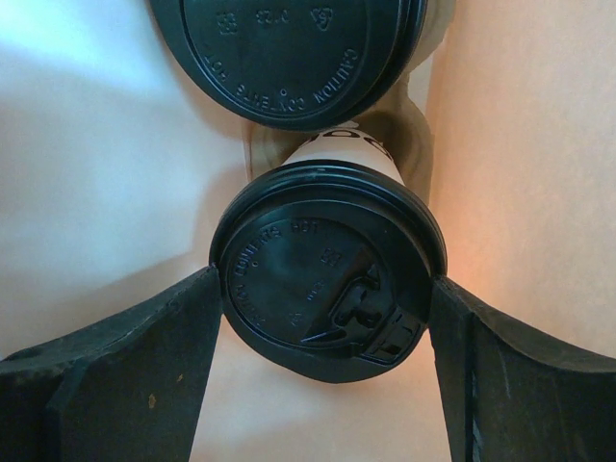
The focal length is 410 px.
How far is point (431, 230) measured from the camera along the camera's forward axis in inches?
5.10

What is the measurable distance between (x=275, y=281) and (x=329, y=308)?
20mm

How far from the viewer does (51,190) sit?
0.202 meters

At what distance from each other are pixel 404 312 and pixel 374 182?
0.045 metres

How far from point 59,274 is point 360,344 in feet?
0.535

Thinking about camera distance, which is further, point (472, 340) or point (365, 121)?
point (365, 121)

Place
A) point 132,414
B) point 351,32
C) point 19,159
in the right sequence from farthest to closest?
point 19,159 → point 351,32 → point 132,414

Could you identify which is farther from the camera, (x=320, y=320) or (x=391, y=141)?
(x=391, y=141)

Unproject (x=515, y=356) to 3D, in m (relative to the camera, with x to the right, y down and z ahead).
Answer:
(0.037, 0.022, 0.070)

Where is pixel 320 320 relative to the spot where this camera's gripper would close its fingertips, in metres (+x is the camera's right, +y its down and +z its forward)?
(-0.002, 0.013, -0.008)

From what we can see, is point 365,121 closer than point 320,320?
No

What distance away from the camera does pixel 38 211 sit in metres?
0.203

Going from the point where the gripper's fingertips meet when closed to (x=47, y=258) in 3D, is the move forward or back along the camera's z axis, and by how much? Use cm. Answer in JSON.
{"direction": "forward", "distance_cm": 6.3}

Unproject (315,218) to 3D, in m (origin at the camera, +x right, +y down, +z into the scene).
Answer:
(0.003, -0.004, 0.129)

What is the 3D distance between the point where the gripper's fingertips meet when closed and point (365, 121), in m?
0.091

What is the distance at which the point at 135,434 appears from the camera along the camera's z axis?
0.090 metres

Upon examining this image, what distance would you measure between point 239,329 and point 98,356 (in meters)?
0.073

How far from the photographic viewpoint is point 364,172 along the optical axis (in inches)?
4.97

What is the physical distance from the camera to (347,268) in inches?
5.24

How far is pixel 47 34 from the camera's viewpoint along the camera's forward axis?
7.05 inches

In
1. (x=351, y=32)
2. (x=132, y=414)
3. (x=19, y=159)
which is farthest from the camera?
(x=19, y=159)

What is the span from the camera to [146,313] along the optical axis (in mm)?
104

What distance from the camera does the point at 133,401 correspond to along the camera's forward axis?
0.089 meters

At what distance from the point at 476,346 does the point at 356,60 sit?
9.4 centimetres

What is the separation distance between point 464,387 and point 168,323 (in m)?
0.075

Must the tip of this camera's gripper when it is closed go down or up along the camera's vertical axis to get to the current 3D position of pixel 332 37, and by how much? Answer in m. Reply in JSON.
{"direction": "up", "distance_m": 0.079}

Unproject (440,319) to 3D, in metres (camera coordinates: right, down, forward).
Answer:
(0.040, 0.027, 0.122)
